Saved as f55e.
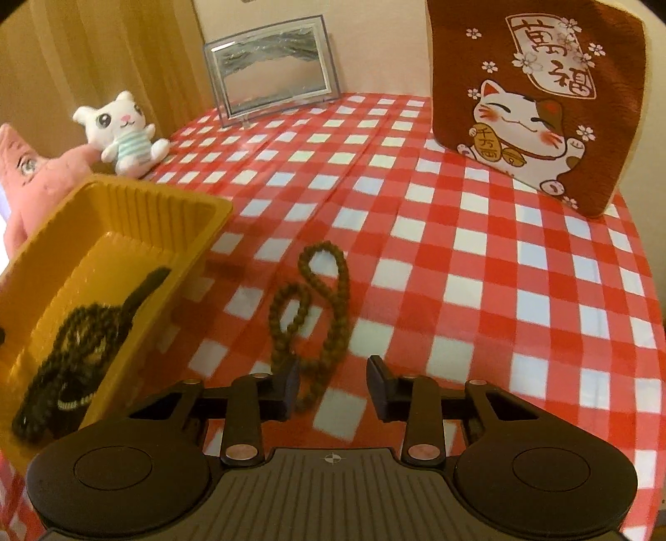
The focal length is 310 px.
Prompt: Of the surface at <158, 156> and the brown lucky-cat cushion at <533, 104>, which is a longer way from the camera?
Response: the surface at <158, 156>

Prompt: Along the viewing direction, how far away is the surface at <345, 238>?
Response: 26.8 cm

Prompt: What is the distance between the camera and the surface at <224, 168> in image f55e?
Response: 39.9 cm

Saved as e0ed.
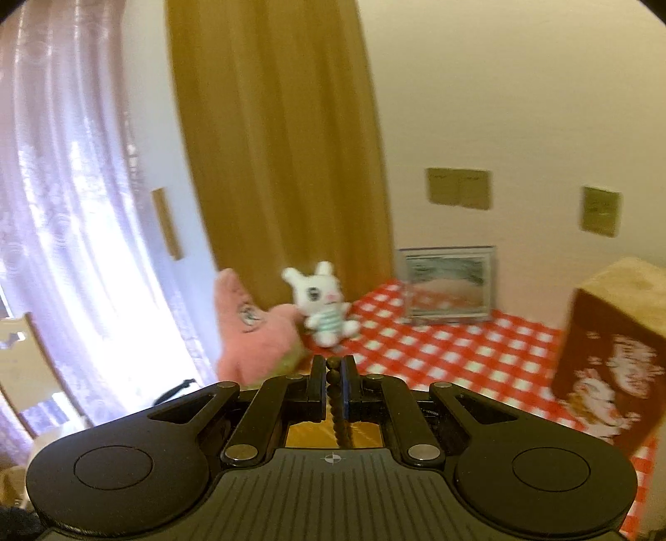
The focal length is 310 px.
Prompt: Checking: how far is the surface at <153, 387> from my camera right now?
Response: 135.1 cm

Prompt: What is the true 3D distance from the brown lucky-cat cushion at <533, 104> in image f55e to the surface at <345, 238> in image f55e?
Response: 23.6 cm

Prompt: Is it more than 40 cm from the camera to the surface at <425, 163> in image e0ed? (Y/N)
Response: Y

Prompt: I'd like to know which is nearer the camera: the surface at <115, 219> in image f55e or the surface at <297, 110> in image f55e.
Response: the surface at <115, 219> in image f55e

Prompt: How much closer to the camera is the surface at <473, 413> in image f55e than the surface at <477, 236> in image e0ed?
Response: 61.1 cm

